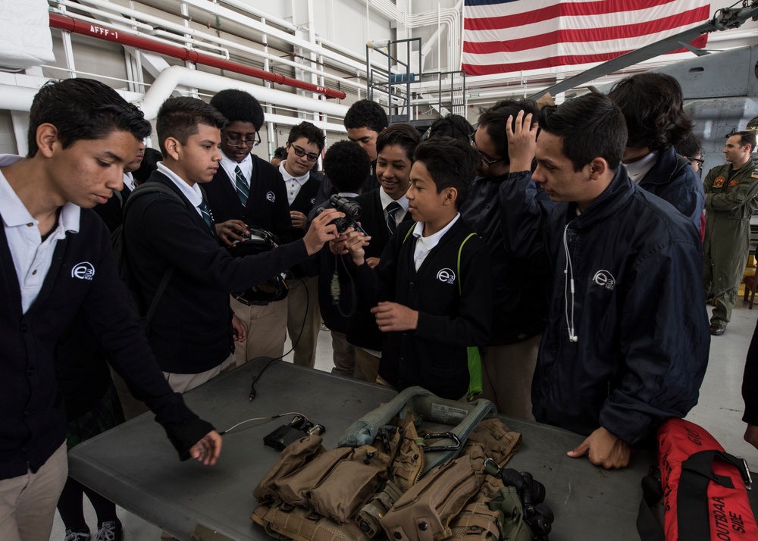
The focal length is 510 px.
What does the student in navy jacket at x=606, y=281 measure across? 0.38 m
distance camera the student in navy jacket at x=606, y=281 1.27 m
How far back from the lens is the boy with glasses at x=506, y=273? 1.74 m
